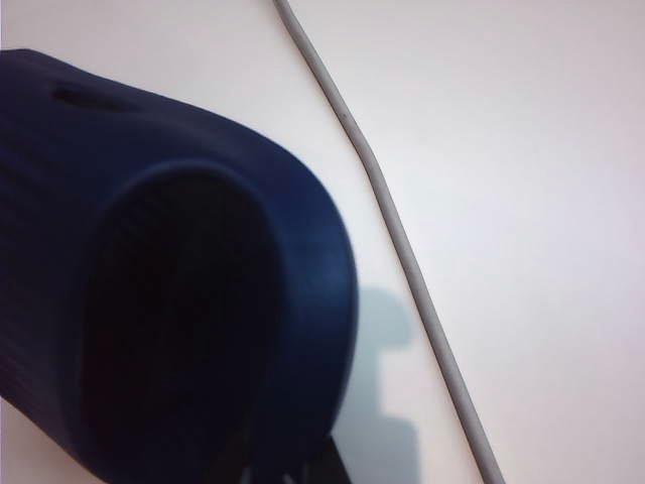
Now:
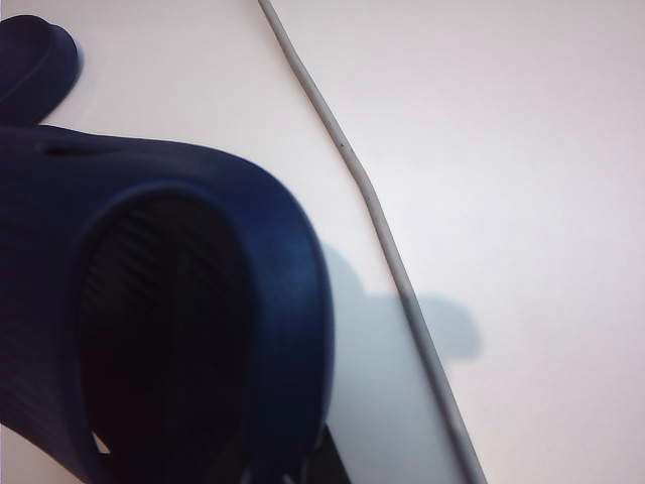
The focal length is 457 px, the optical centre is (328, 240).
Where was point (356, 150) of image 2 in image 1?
[357, 121]
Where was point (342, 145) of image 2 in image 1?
[343, 115]
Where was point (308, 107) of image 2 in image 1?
[308, 74]
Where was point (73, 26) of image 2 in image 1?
out of view
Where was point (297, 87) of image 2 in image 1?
[296, 53]
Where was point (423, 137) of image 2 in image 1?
[426, 112]
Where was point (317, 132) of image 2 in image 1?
[318, 101]
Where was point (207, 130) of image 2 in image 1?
[199, 91]
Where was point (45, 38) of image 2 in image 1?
out of view
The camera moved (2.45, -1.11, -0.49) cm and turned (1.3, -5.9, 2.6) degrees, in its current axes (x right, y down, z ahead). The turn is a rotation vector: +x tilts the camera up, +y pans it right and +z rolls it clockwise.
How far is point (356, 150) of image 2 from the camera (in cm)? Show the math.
Same point in image 1: (357, 121)
Lens distortion: small
With the camera's turn undone = (357, 121) rotated by (-1.3, 5.9, -2.6) degrees = (399, 128)
Disparity in x = 399 - 356 = 43 px
Pixels from centre = 399 - 328 = 71 px
Depth = (focal length * move right - pixels from centre * move ahead) / disparity = (457 * 2.45 - 71 * (-0.49)) / 43 = (1119.65 - (-34.79)) / 43 = 1154.44 / 43 = 26.8 cm
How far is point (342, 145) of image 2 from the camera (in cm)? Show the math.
Same point in image 1: (343, 115)
Lens distortion: small
With the camera's turn undone = (343, 115) rotated by (-1.3, 5.9, -2.6) degrees = (385, 124)
Disparity in x = 385 - 342 = 43 px
Pixels from centre = 385 - 328 = 57 px
Depth = (focal length * move right - pixels from centre * move ahead) / disparity = (457 * 2.45 - 57 * (-0.49)) / 43 = (1119.65 - (-27.93)) / 43 = 1147.58 / 43 = 26.7 cm
